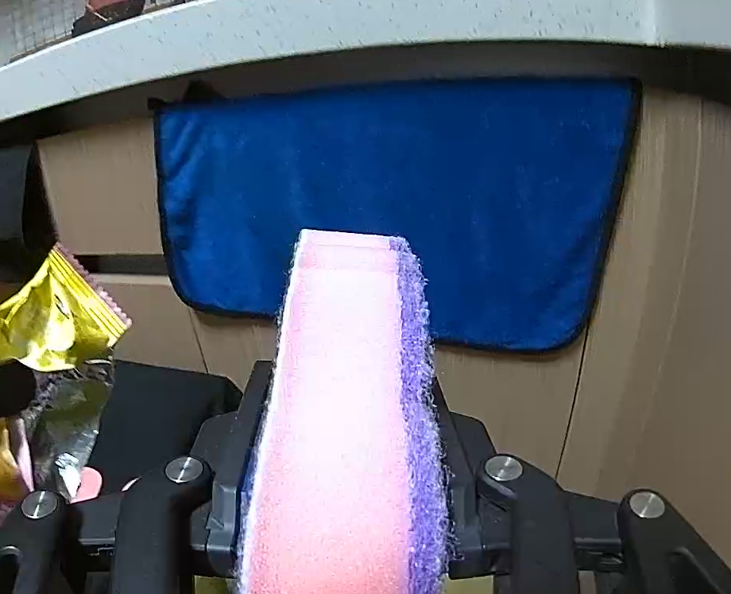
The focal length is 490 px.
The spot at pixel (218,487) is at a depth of 0.077 meters.
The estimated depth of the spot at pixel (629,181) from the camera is 0.319 meters.
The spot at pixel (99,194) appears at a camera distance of 0.411 meters.
